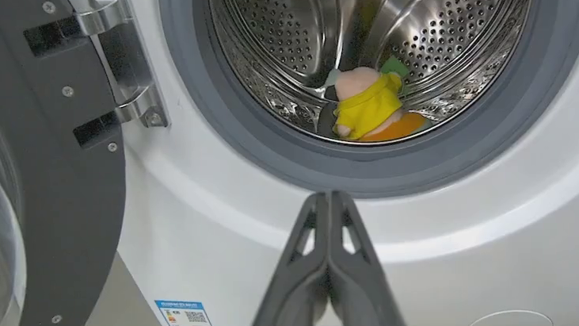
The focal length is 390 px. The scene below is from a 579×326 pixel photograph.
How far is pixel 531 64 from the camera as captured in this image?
0.31 meters

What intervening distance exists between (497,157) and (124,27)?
355mm

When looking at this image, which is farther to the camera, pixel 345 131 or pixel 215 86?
pixel 345 131

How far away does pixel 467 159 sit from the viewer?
35.8 centimetres

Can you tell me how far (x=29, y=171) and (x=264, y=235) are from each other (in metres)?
0.23

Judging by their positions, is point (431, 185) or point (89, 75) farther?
point (431, 185)

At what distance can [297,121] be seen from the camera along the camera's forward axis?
1.750ft

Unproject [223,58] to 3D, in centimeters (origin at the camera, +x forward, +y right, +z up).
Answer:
(40.3, -6.5, 10.4)

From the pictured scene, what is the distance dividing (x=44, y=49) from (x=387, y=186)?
0.31m

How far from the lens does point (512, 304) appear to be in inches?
17.47

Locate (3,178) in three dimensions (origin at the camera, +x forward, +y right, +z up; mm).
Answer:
(288, -199, -11)

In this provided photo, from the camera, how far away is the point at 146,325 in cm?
68.8

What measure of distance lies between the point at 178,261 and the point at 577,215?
454 mm

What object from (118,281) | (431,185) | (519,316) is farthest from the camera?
(118,281)

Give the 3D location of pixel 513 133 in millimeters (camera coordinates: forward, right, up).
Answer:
(334, 206, 27)

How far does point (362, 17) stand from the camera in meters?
0.66

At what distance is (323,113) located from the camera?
57.9 centimetres

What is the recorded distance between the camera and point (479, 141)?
0.35m

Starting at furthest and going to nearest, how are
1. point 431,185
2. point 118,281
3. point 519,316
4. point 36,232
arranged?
point 118,281 > point 519,316 > point 431,185 > point 36,232

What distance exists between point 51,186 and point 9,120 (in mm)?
57

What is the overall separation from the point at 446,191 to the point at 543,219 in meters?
0.10

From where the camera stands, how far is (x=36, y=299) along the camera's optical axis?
1.067 feet
